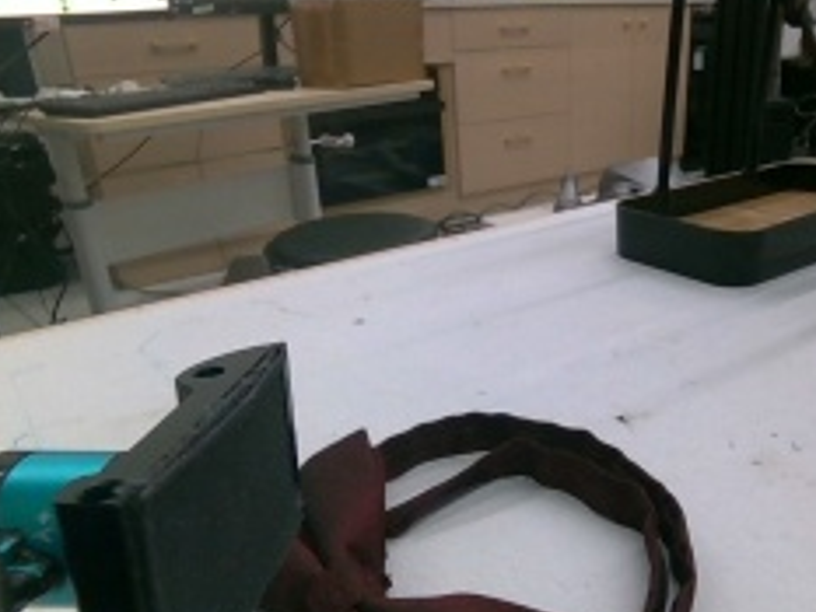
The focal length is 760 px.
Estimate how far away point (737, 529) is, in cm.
21.5
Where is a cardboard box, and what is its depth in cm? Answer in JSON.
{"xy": [358, 29], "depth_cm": 157.1}
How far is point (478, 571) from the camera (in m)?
0.202
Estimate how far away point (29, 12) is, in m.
1.411
